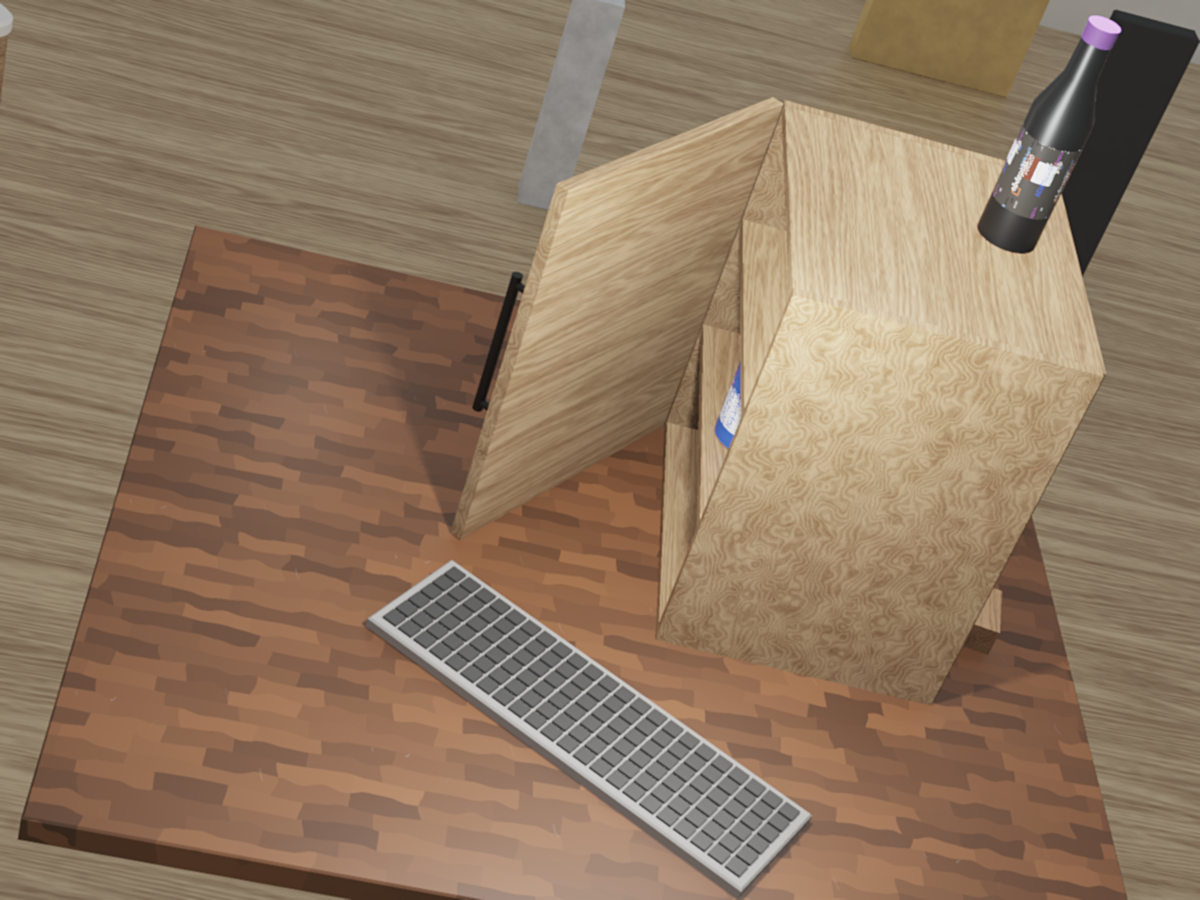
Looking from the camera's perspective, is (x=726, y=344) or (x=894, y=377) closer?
(x=894, y=377)

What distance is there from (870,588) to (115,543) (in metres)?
0.722

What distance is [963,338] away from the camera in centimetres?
183.9

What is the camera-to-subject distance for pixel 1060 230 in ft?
6.720

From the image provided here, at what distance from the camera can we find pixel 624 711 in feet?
6.415

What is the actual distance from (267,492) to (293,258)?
0.420m

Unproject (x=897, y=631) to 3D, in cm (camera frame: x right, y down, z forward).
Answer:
(29.2, 17.8, 204.8)

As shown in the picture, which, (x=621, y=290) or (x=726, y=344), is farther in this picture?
(x=726, y=344)

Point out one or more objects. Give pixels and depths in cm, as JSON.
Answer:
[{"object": "bottle", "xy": [1048, 146], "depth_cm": 191.7}]

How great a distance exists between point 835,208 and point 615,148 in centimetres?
271.0

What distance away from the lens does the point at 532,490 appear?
2.171m

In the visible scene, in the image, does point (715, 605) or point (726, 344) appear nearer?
point (715, 605)

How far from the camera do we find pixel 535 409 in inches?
81.19

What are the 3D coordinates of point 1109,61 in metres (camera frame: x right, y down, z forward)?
(1.035, -0.789, 4.238)

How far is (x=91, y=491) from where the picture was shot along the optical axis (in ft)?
10.864

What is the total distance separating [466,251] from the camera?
4142 millimetres

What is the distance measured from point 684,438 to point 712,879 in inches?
24.52

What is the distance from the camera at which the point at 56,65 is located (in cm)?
426.2
